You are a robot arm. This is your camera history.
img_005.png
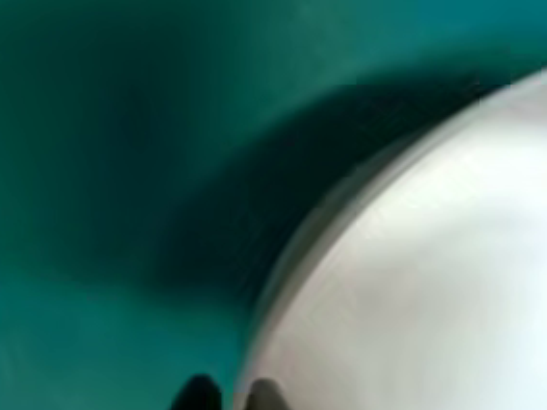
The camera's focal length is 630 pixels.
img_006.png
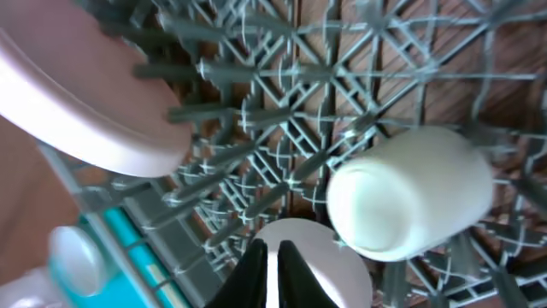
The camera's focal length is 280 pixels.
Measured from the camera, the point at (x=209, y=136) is 325mm away.
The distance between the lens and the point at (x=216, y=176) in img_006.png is 307mm.
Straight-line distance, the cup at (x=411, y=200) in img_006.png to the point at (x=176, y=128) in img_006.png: 193mm.
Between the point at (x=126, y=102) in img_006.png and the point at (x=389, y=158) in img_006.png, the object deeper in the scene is the point at (x=126, y=102) in img_006.png.
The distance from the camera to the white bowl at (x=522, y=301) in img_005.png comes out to 127mm.
